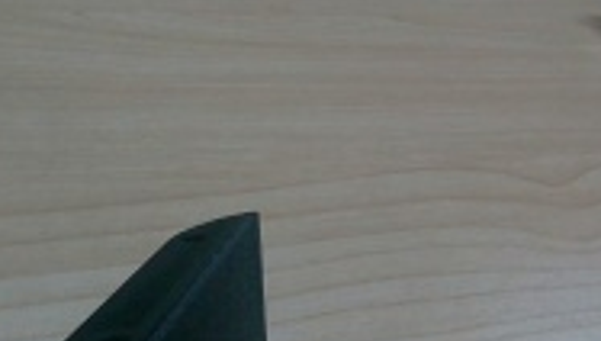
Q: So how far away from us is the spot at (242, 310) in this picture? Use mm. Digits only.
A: 93
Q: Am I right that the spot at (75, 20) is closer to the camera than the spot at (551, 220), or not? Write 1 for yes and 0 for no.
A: 0
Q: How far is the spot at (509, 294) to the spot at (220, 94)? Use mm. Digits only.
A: 115
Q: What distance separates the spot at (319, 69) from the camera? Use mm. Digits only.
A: 254
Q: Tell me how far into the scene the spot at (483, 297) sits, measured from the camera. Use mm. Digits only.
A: 176
